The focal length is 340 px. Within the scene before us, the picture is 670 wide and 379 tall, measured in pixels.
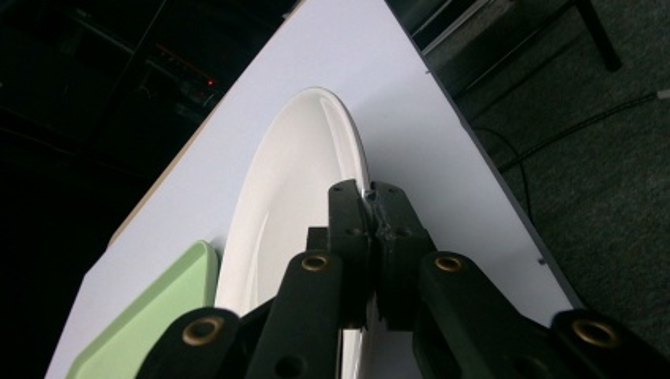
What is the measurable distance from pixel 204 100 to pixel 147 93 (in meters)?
0.278

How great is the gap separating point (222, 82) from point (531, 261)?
2.045 meters

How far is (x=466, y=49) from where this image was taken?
112.2 cm

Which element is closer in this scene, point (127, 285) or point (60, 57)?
point (127, 285)

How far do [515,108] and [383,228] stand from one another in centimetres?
98.4

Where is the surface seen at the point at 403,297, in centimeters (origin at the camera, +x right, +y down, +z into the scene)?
(1.6, 2.5, 7.8)

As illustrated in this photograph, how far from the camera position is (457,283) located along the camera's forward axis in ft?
0.213

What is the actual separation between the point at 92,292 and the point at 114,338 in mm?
284

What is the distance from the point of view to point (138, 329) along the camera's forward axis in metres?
0.358

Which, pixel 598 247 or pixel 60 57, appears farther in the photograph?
pixel 60 57

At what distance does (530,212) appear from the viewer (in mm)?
788

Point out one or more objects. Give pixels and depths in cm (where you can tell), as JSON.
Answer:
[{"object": "plate", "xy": [293, 182]}, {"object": "tray", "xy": [157, 315], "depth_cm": 33.4}]

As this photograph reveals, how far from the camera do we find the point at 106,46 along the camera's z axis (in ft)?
5.609

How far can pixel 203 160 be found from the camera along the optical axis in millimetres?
447

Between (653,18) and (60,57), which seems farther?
(60,57)

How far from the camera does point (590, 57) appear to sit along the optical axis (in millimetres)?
828

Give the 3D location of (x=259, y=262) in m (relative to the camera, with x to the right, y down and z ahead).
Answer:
(-0.049, 0.049, 0.227)

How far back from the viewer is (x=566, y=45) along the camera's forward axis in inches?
34.84
